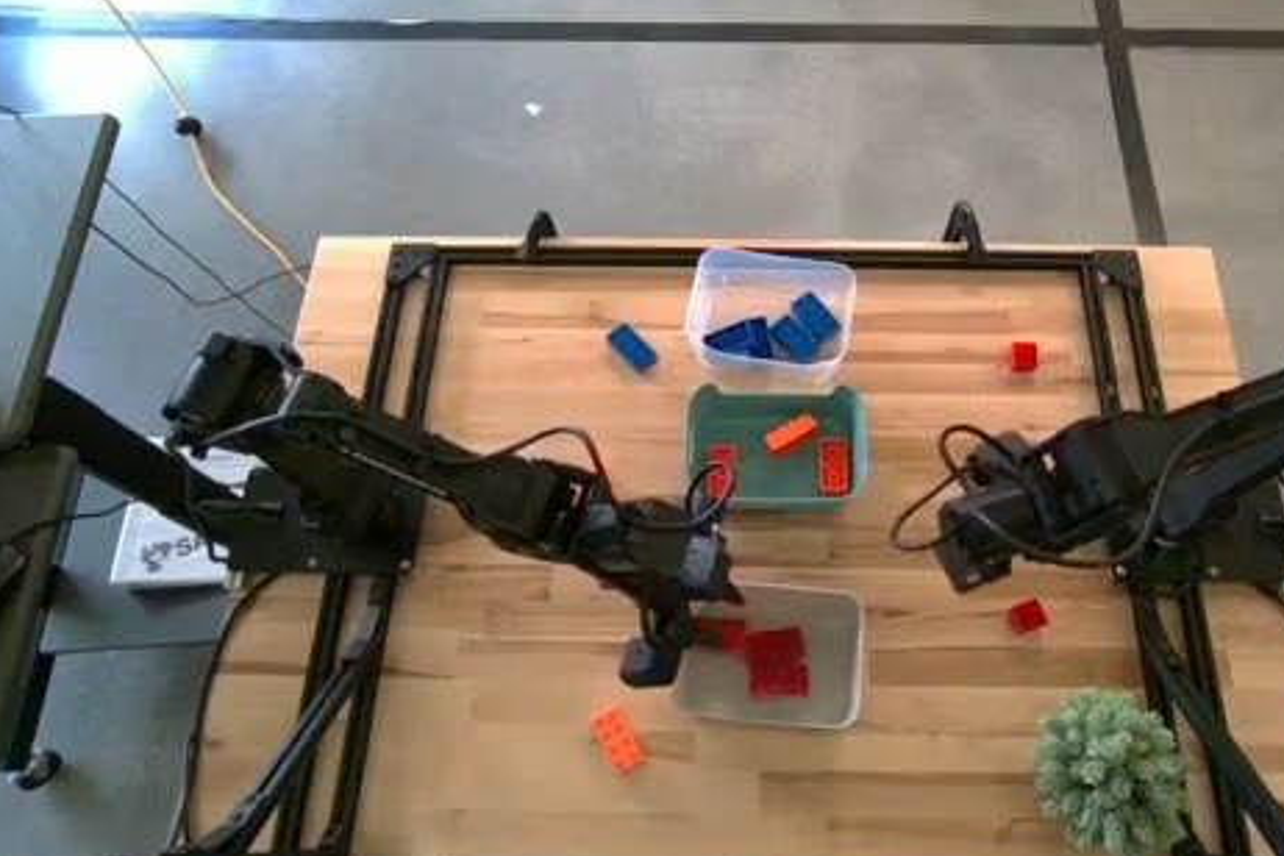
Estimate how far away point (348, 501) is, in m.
0.892
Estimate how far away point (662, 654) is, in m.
0.773
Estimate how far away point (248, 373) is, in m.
0.683
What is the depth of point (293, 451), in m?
0.780
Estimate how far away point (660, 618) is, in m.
0.808
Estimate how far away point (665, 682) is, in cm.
76.9
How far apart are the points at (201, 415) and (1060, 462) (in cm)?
64.3
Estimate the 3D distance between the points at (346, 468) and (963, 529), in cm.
59.8
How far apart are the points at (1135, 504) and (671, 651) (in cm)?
40.0
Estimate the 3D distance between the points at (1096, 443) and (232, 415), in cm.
64.7
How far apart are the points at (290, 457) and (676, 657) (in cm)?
38.3
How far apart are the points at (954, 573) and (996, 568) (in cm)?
3.8
